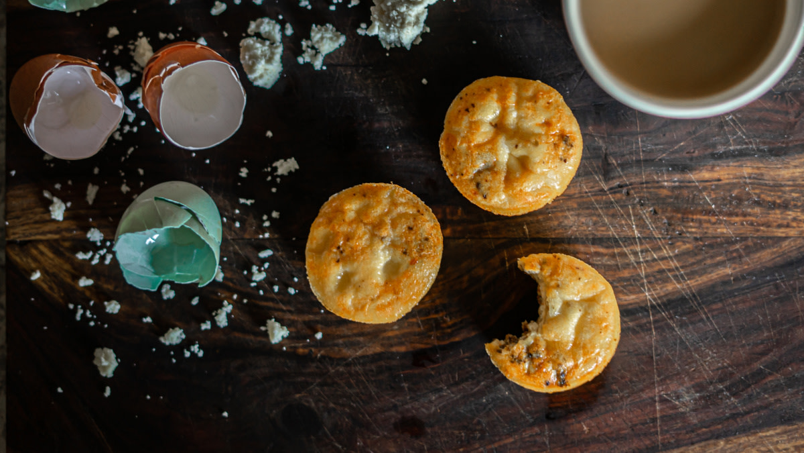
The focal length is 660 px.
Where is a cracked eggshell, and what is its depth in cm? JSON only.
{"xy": [65, 105], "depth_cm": 28.1}
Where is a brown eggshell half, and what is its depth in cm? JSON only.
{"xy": [36, 84], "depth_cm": 27.2}
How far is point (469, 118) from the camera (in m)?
0.272
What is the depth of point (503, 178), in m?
0.271
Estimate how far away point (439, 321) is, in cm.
29.2
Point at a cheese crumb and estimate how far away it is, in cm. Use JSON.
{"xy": [262, 52], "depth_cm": 29.1}
